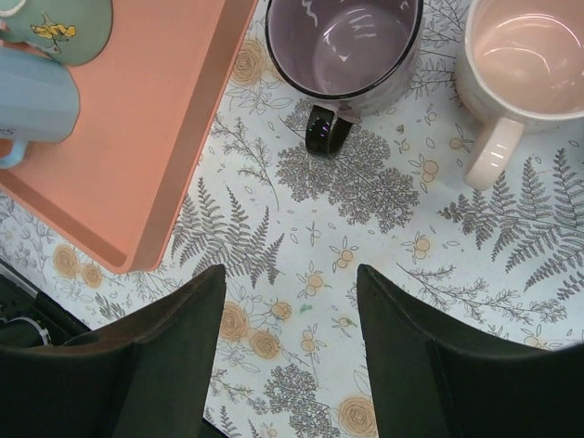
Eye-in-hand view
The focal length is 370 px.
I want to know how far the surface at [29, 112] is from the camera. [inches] 12.7 in.
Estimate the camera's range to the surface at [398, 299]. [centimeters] 10.3 cm.
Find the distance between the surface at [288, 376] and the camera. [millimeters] 337 mm.
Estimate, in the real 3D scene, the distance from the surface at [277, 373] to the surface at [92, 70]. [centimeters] 34.1 cm.
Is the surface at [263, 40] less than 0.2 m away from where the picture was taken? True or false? False.
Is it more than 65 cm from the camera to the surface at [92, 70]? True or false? False.
